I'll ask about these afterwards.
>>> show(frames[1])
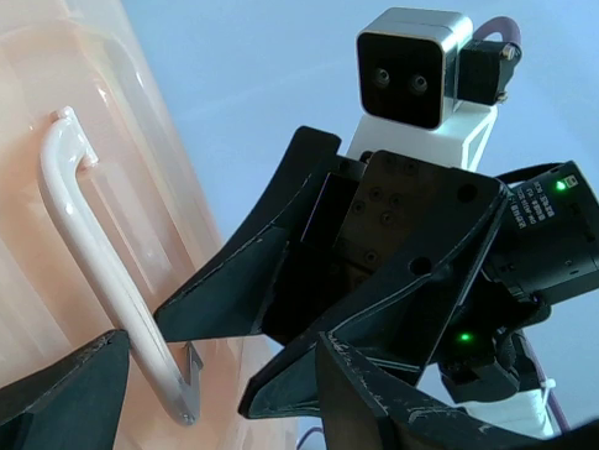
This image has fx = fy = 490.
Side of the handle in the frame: left.
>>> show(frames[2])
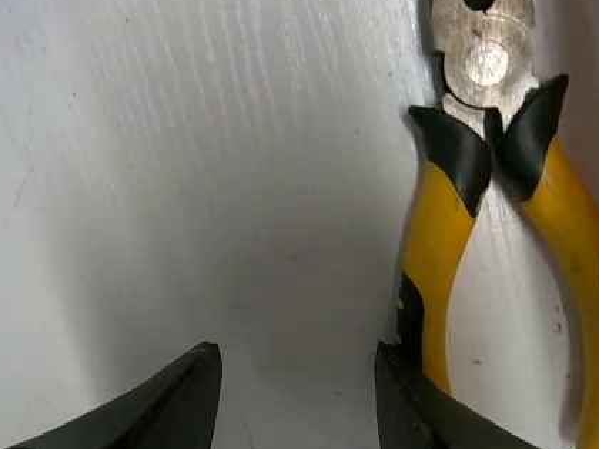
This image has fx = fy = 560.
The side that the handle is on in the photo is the right.
